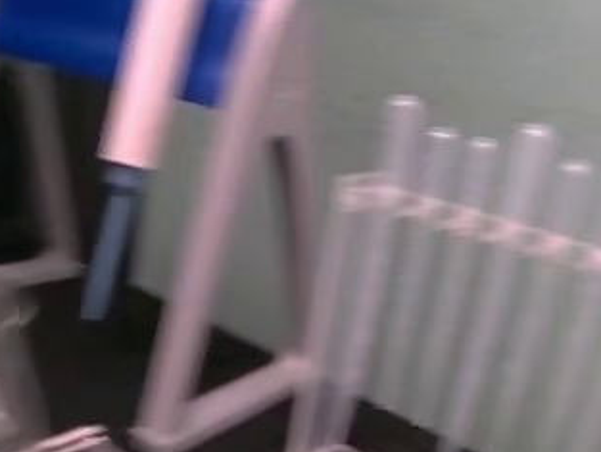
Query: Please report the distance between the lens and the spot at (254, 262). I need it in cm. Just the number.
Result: 103.8
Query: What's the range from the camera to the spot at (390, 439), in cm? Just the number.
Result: 52.1
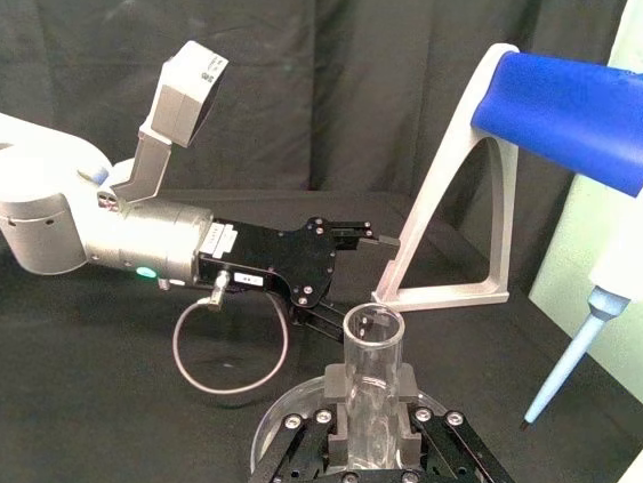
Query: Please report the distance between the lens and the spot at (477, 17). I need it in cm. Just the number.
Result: 69.2
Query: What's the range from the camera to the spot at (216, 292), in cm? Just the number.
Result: 31.4
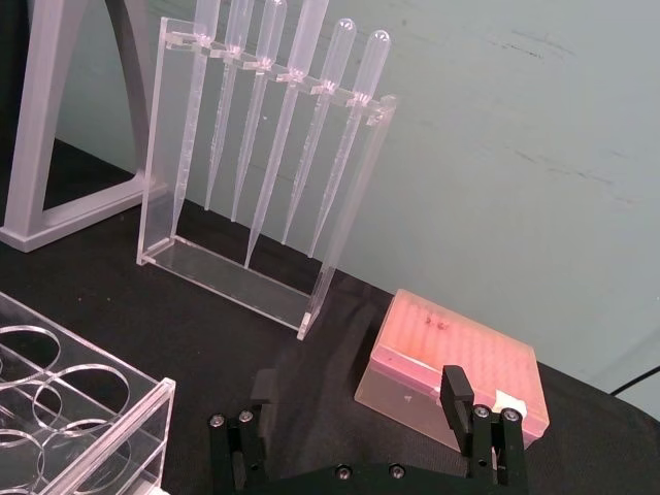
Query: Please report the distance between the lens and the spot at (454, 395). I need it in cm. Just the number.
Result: 15.1
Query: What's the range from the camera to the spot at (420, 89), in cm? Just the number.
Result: 60.9
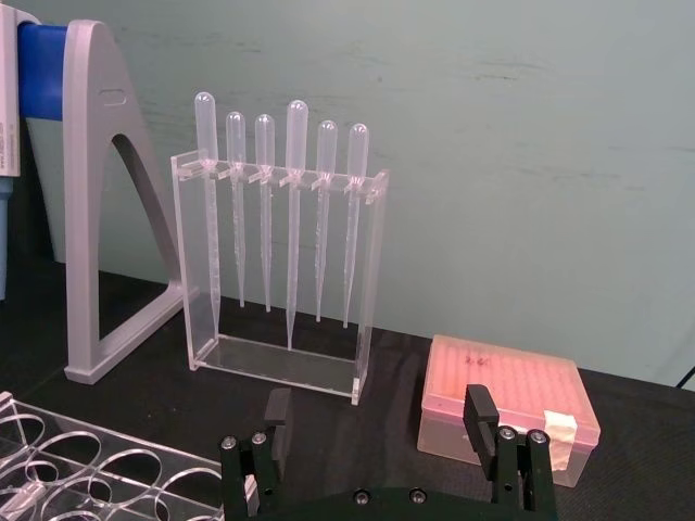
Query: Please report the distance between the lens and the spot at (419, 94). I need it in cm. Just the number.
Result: 64.0
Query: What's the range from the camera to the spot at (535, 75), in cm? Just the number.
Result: 59.1
